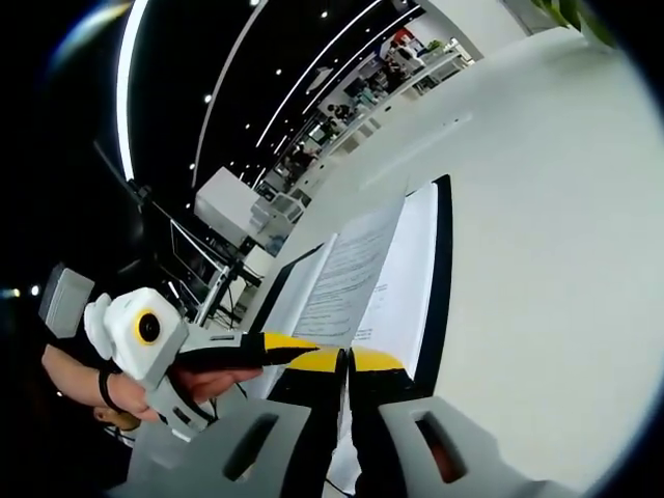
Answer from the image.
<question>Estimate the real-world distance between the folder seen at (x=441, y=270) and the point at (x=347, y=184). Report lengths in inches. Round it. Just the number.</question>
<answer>20</answer>
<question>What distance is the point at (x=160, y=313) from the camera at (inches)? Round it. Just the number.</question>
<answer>5</answer>
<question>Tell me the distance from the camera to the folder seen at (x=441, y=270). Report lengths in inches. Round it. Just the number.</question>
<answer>6</answer>
